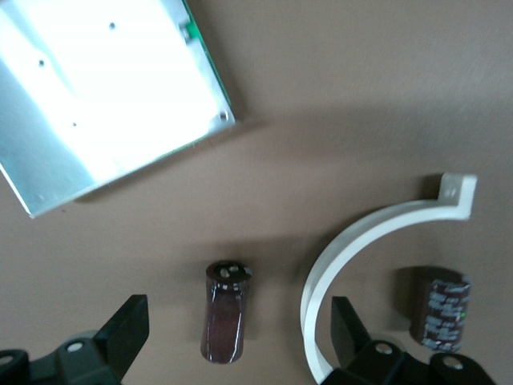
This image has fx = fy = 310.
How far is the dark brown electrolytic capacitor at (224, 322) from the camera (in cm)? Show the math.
Real size ≈ 6.7 cm
Endpoints: (222, 364), (229, 260)
Size in pixels = √((229 − 222)² + (364 − 260)²) = 104 px
Depth = focal length × real size / size in pixels = 310 × 6.7 / 104 = 20.0 cm
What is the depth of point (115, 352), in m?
0.118
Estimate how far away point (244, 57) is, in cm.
18.7
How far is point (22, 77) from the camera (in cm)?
15.6
